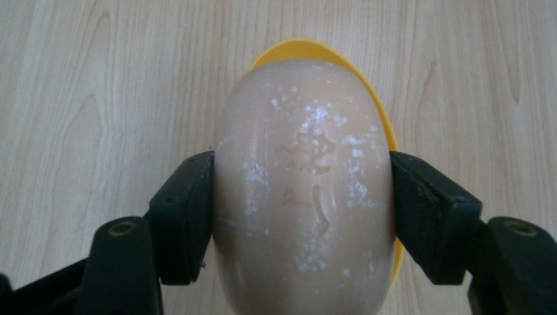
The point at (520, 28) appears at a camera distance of 0.200 meters.
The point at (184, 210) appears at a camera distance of 0.068 meters.
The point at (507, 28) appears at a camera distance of 0.200 meters.
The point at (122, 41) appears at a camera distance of 0.187 meters.
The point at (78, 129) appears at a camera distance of 0.175 meters.
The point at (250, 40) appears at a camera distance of 0.190 meters.
